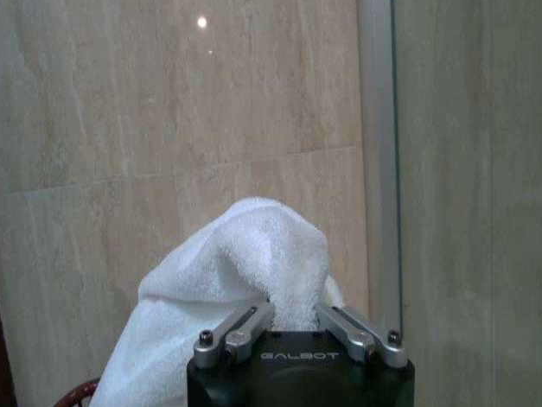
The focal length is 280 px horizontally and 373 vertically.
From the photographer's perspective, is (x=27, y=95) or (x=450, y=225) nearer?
(x=27, y=95)

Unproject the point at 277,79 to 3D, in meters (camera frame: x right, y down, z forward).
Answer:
(0.009, -0.127, 0.384)

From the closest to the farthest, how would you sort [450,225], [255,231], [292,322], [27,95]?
1. [292,322]
2. [255,231]
3. [27,95]
4. [450,225]

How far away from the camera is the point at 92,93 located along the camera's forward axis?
14.40 inches

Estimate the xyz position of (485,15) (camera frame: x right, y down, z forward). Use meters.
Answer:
(0.305, -0.200, 0.392)

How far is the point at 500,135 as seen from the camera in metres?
0.41

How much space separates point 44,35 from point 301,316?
0.41 metres

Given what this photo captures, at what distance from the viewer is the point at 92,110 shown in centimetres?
36.8

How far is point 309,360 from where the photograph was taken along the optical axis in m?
0.13

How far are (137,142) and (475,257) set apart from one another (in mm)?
510

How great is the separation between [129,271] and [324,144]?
306 mm

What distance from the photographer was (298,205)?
0.40 metres

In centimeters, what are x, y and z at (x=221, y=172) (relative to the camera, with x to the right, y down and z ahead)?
(-6.8, -3.2, 39.0)

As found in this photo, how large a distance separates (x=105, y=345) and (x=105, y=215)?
141mm

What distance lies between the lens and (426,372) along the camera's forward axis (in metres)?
0.44

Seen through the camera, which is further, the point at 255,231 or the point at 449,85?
the point at 449,85

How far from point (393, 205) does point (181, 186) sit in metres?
0.29

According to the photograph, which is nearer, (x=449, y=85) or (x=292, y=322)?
(x=292, y=322)

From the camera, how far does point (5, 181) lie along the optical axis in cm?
36.8

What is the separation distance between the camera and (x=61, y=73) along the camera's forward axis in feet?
1.18

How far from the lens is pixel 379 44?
1.157 ft

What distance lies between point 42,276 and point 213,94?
0.980 ft

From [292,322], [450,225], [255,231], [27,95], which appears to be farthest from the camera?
[450,225]
